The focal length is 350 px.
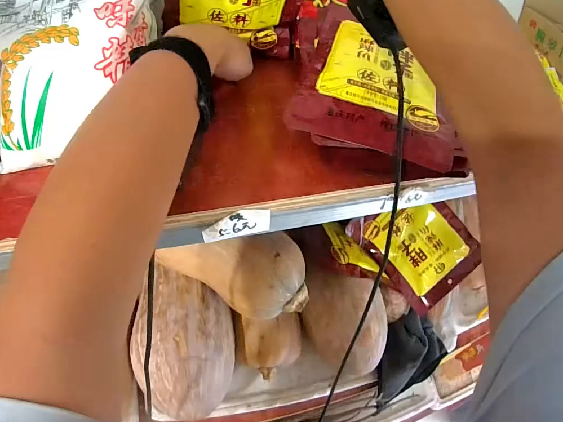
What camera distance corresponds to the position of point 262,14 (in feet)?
1.216

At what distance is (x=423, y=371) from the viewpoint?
54.1cm

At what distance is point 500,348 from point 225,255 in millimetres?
317

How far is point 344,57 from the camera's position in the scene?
0.350 m

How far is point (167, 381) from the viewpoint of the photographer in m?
0.390

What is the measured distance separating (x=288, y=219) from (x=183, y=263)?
177 mm

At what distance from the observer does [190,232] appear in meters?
0.289

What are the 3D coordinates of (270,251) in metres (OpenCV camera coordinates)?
(-0.012, 0.047, 0.407)

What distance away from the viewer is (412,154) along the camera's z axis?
0.300 m

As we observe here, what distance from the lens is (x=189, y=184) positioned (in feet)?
0.939

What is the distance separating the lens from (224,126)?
0.346 m

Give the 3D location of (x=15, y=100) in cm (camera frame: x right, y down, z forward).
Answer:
(-22.1, -9.7, 22.0)

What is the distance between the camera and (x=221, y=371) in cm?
43.0

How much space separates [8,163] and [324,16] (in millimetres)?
419

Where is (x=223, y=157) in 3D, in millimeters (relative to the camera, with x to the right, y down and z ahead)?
(-53, -49, 313)
